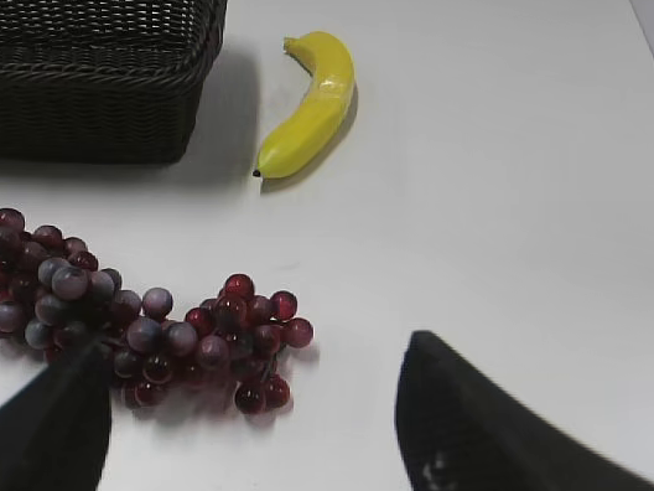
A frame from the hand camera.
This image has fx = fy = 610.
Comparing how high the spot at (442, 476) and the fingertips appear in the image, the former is lower.
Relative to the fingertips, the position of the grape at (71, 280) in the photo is higher.
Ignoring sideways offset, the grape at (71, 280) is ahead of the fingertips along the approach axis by 0.193 meters.
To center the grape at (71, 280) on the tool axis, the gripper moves 0.096 meters to the left and 0.072 meters down.
